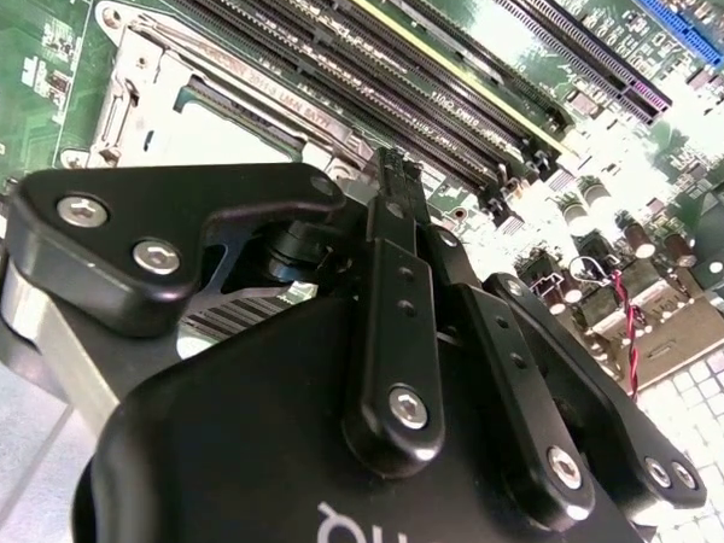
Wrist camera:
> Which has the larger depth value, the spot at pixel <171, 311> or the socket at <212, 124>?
The socket at <212, 124>.
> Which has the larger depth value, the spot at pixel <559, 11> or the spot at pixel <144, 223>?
The spot at pixel <559, 11>.
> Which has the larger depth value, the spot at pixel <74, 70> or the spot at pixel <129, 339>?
The spot at pixel <74, 70>.
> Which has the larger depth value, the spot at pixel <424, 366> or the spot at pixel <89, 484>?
The spot at pixel <424, 366>.
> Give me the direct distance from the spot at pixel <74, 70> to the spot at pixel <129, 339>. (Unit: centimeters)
Approx. 12.1 cm.
